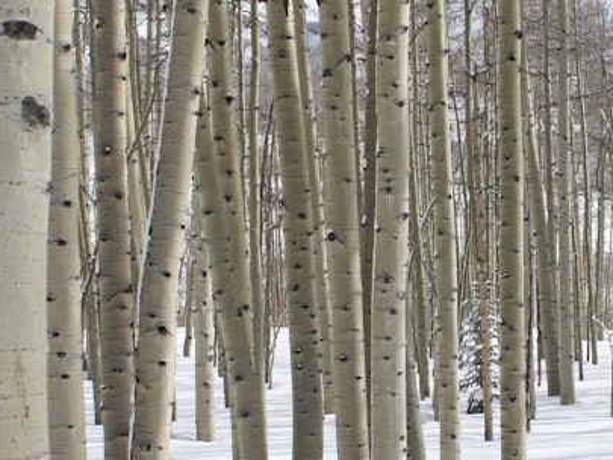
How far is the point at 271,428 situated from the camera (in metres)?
12.5

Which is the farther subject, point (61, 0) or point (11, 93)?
point (61, 0)

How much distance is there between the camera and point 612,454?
9.67 m

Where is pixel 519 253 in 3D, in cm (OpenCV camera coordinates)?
(124, 13, 634)

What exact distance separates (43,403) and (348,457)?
151 inches

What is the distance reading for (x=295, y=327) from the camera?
5462 mm

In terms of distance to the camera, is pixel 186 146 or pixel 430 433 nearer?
pixel 186 146

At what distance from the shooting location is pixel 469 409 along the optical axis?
580 inches

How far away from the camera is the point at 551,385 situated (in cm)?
1473

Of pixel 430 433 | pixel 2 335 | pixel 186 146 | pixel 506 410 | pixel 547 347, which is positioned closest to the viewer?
pixel 2 335

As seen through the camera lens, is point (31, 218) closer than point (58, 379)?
Yes

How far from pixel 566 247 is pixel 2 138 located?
13107mm

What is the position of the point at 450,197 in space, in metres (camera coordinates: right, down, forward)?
(0.83, -0.19, 6.38)

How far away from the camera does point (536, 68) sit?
18802 millimetres

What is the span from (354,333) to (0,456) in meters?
3.57

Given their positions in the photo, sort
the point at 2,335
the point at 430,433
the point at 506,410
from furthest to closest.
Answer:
the point at 430,433, the point at 506,410, the point at 2,335

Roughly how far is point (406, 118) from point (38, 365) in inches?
144

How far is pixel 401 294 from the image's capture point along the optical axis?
16.4 ft

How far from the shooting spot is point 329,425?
1236 cm

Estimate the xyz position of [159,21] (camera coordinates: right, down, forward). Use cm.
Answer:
(-138, -199, 1109)

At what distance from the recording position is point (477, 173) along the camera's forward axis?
11.6 meters

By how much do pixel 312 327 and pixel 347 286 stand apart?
0.50 meters

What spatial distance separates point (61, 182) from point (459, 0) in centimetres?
1448
